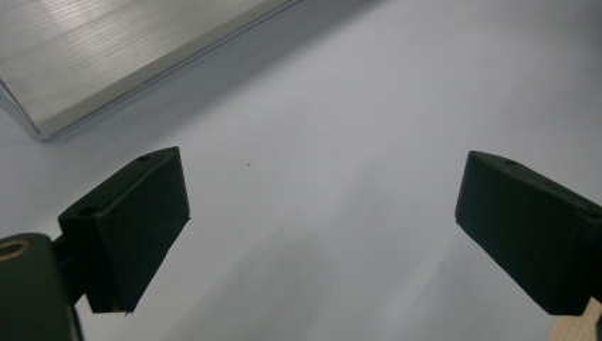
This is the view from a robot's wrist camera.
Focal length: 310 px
**Pixel <190, 229> vs the ribbed metal rail at <107, 57>, which is nearer the lens?**
pixel <190, 229>

**what depth is pixel <166, 128> at
[cm]**
around 18.0 centimeters

**For this image, determine the depth of pixel <331, 260>. [cm]**
around 14.0 centimeters

**Which is farther from the spot the photo was taken from, pixel <244, 95> or pixel <558, 219>?**
pixel <244, 95>

**Can you tell how far pixel <323, 237> is from the camera? [cm]**
around 14.6 centimeters

**Can you tell how far pixel <78, 43> is from the camera? [cm]**
around 19.9 centimeters

**Kindly provide the distance between the ribbed metal rail at <107, 57> and pixel <190, 229>. [cm]**
around 12.9 centimeters

**distance pixel <331, 260> and pixel <323, 237>
[cm]**
around 1.1 centimeters

